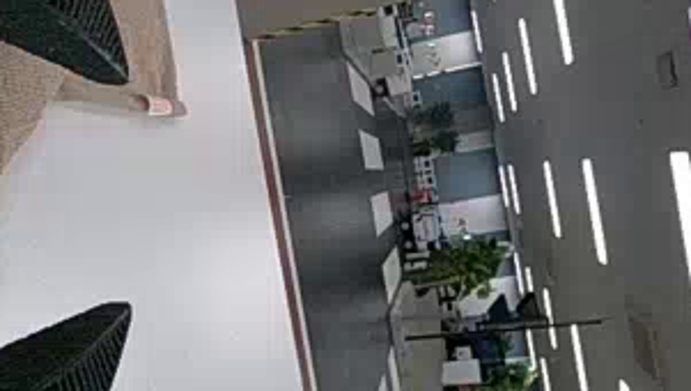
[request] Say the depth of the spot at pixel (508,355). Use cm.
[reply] 1134.6 centimeters.
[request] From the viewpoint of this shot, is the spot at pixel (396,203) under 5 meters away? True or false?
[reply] False.
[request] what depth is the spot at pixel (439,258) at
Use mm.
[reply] 9327 millimeters.
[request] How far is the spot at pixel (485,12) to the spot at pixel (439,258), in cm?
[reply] 464.8 centimeters.
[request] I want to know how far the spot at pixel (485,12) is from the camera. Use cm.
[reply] 936.5 centimeters.
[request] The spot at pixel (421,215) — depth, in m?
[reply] 10.005 meters.
